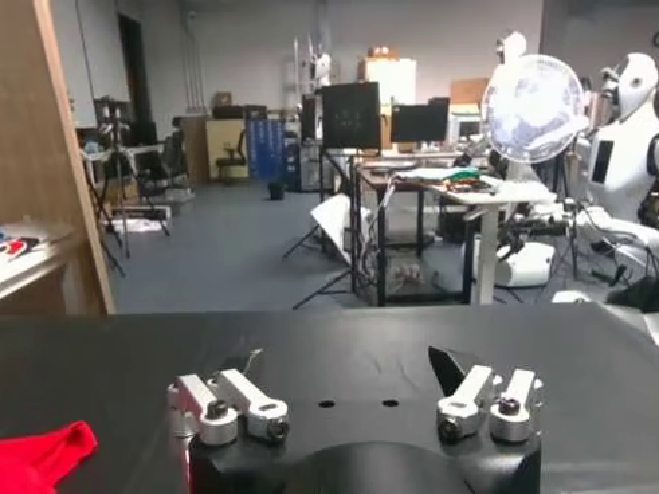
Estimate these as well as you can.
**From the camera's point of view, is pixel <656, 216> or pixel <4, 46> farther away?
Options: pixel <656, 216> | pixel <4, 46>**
pixel <656, 216>

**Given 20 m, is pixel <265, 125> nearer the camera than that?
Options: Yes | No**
Yes

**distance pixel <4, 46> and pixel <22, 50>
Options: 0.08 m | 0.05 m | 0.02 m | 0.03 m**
0.05 m

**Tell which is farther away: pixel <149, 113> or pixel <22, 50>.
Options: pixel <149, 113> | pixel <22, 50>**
pixel <149, 113>

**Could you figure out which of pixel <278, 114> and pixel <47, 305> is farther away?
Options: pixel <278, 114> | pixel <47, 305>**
pixel <278, 114>

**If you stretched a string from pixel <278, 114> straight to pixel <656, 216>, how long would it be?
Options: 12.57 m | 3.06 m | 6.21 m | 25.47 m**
6.21 m

